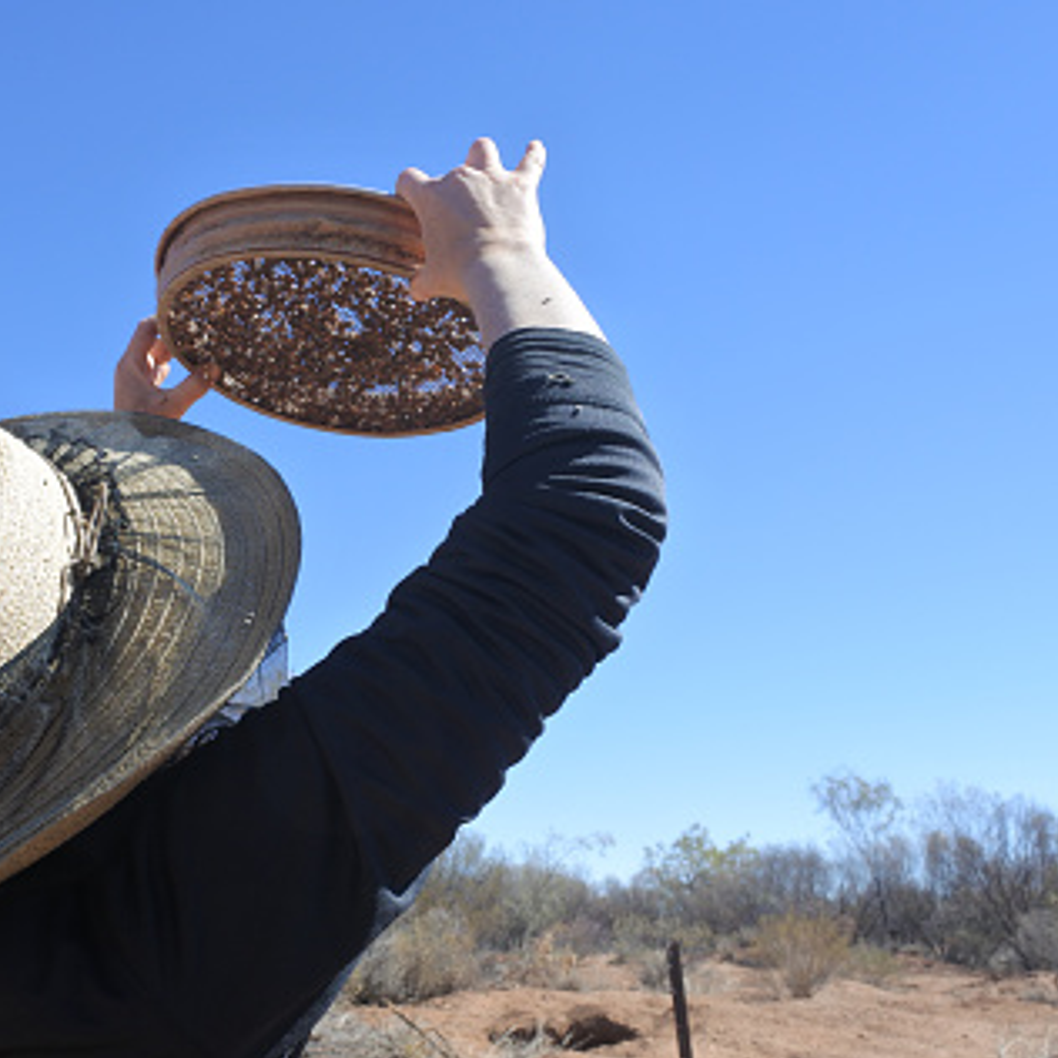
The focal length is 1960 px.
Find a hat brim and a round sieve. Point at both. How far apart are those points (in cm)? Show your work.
Hat brim: pixel (35, 754), depth ≈ 117.7 cm
Round sieve: pixel (316, 309), depth ≈ 179.6 cm
Difference across the image ≈ 38.2 cm
Depth difference = 179.6 - 117.7 = 61.9 cm
Straight-line distance = sqrt(difference across the image^2 + depth difference^2) = sqrt(38.2^2 + 61.9^2) = 72.7 cm
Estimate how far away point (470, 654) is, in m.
1.08
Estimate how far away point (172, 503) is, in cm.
130.6
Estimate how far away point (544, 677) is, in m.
1.09
